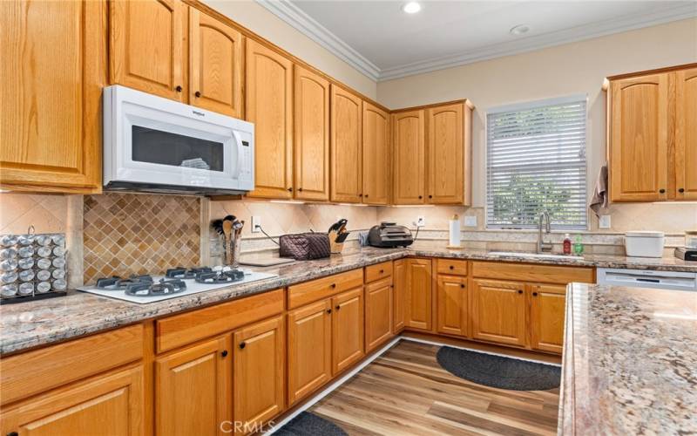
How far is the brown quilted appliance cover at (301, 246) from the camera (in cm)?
290.4
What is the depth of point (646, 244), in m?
3.020
